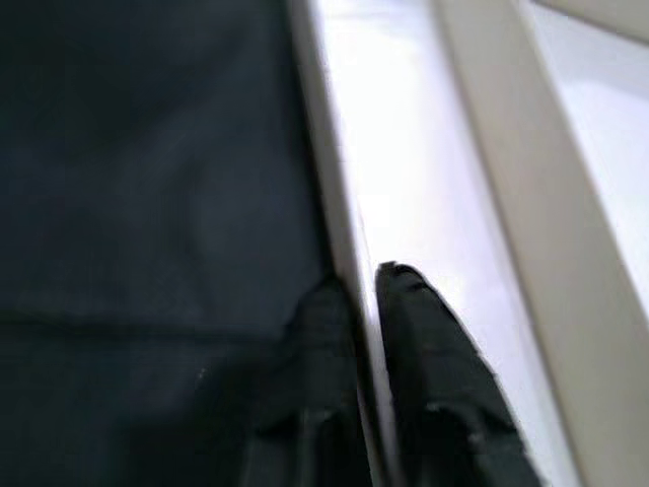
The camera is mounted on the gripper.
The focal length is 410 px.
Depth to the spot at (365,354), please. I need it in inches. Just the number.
3.2
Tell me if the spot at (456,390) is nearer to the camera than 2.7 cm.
no
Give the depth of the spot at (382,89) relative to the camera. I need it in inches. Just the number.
7.1
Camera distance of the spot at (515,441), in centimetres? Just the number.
5.8
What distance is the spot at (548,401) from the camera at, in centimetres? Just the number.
15.2
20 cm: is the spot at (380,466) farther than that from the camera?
no
